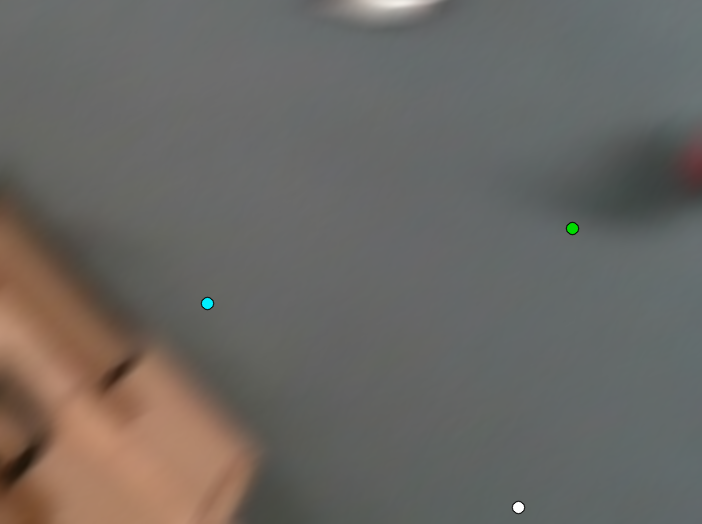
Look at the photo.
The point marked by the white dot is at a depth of 65.5 centimeters.
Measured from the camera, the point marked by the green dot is 63.0 centimeters away.
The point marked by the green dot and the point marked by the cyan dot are 23.2 centimeters apart.
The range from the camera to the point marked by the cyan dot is 65.4 centimeters.
